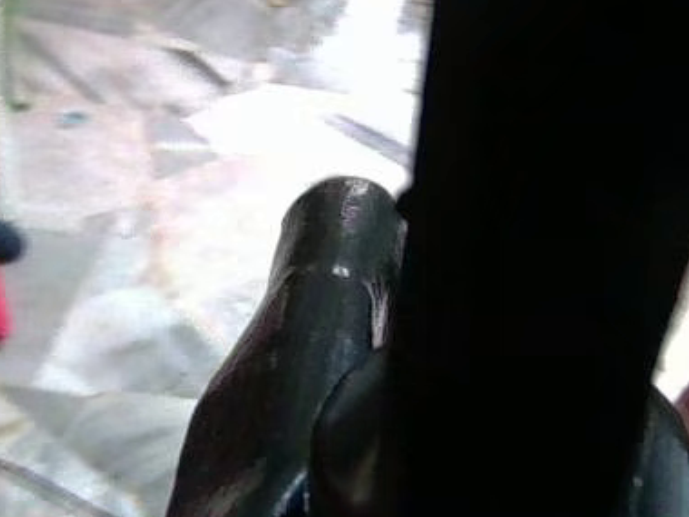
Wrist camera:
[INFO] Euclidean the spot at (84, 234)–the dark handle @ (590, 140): 125.6 centimeters
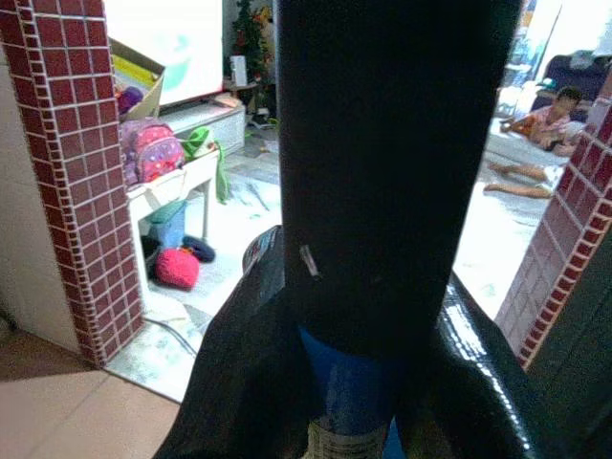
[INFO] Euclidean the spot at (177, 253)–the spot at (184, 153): 34.5 centimeters
